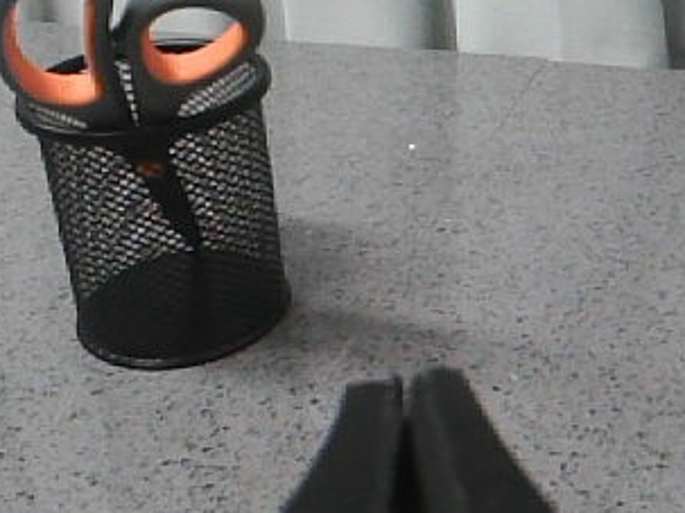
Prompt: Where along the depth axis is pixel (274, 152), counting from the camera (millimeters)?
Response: 566

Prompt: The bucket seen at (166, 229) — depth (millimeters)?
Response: 379

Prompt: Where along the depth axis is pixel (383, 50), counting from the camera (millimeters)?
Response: 682

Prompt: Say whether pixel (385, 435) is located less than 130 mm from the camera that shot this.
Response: Yes.

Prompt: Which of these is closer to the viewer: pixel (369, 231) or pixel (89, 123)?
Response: pixel (89, 123)

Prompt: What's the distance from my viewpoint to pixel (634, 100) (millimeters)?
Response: 580

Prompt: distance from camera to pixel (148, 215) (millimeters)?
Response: 375

